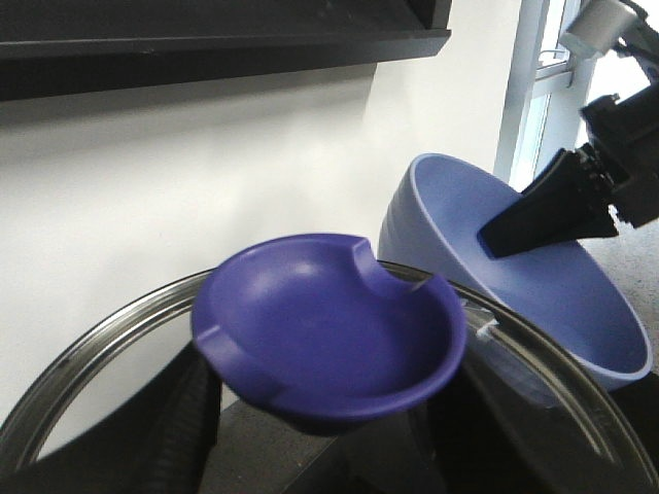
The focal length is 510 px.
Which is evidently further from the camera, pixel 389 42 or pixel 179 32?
pixel 389 42

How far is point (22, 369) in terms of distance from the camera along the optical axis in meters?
0.30

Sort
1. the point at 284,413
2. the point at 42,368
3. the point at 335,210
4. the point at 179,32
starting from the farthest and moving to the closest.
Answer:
the point at 335,210 > the point at 42,368 > the point at 179,32 > the point at 284,413

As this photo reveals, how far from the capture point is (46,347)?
0.31 m

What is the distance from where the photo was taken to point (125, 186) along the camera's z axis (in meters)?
0.32

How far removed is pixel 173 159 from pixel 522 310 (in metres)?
0.24

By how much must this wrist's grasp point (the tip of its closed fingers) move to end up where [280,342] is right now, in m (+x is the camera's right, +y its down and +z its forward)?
(-0.011, -0.006, 0.003)

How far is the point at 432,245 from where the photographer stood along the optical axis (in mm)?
212

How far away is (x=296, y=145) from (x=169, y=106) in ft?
0.43

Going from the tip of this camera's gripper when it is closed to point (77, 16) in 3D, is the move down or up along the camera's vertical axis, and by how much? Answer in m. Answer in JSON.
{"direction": "up", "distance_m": 0.121}

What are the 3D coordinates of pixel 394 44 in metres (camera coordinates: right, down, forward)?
(0.050, -0.140, 0.393)

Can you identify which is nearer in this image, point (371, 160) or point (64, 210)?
point (64, 210)

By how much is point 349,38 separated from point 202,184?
145 millimetres

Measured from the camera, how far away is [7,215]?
10.60 inches

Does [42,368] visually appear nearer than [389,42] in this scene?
Yes

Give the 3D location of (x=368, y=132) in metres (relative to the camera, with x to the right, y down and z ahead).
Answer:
(0.039, -0.096, 0.519)

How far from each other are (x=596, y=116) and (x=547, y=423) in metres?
0.23

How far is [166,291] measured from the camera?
0.614 feet

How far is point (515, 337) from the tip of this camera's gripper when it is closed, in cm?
7.6

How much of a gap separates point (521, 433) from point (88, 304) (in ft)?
1.00

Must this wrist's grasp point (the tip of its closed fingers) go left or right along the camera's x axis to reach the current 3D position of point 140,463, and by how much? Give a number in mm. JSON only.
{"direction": "left", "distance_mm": 23}

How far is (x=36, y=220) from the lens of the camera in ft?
0.92

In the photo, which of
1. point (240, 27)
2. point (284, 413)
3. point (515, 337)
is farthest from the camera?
point (240, 27)

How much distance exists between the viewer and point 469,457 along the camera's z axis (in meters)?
0.09

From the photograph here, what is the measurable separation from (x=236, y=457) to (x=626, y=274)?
1.903ft

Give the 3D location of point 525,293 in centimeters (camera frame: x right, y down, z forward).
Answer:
(12.0, 4.2, 31.4)

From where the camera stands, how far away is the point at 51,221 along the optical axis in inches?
11.35
